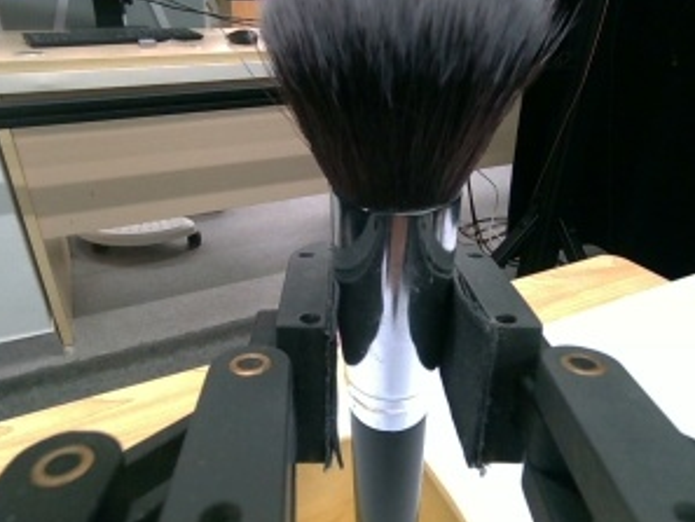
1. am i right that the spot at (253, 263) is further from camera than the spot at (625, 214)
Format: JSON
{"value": true}
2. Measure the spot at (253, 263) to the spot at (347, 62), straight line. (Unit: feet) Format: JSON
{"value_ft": 5.8}
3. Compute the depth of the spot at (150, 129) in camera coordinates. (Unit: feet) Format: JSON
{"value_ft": 4.1}
